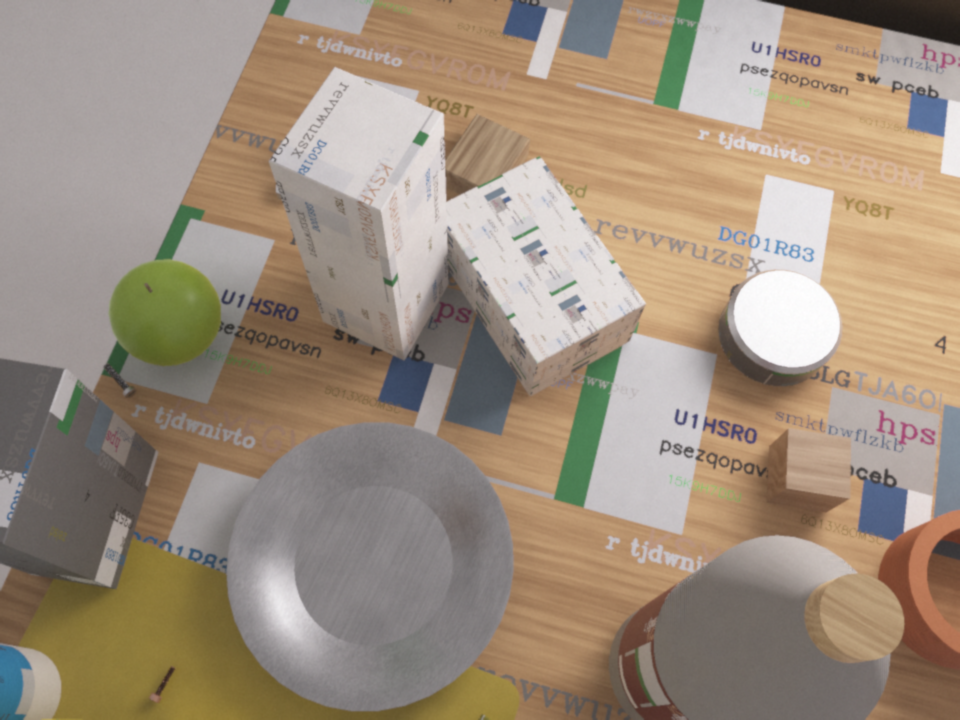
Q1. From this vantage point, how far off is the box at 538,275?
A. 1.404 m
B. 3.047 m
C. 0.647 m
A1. C.

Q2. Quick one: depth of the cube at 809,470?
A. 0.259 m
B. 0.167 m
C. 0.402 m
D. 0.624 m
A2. D.

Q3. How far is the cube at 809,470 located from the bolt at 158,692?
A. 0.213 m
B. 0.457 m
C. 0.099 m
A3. B.

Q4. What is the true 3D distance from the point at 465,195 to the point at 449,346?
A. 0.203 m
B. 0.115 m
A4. B.

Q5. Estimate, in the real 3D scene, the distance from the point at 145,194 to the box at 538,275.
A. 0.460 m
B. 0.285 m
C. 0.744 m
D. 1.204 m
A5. D.

